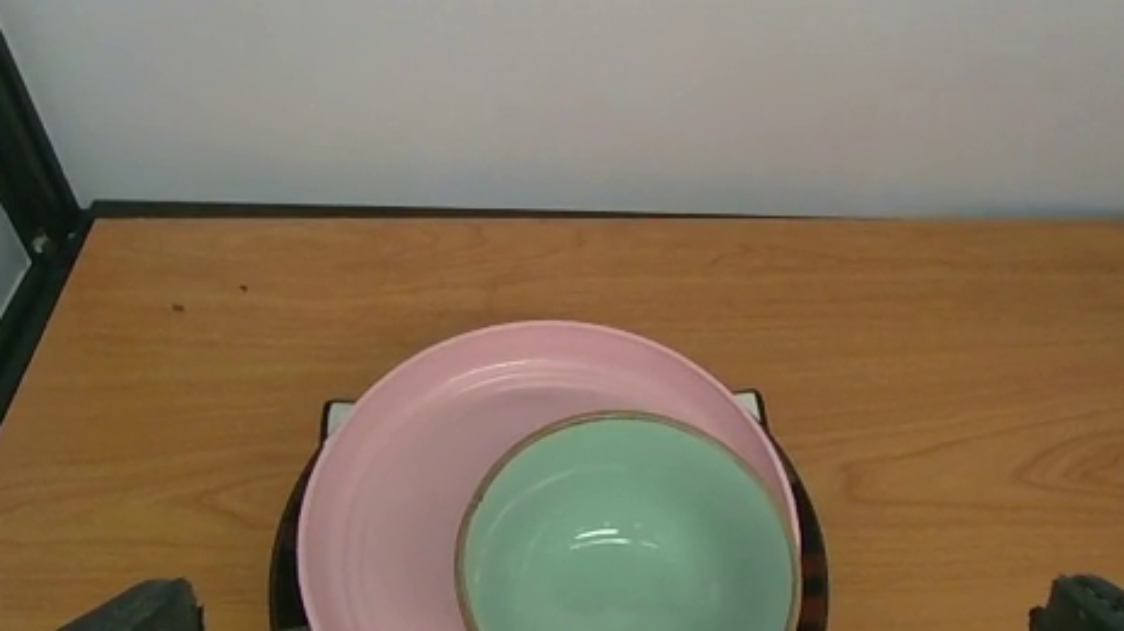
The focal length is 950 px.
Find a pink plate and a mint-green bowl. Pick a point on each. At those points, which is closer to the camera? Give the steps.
Pink plate: pixel (396, 479), depth: about 40.6 cm
Mint-green bowl: pixel (627, 554), depth: about 36.5 cm
Compare the depths: 36.5 < 40.6
Closer to the camera: mint-green bowl
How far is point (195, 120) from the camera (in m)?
0.569
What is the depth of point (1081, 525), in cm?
46.3
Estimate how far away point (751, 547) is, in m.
0.348
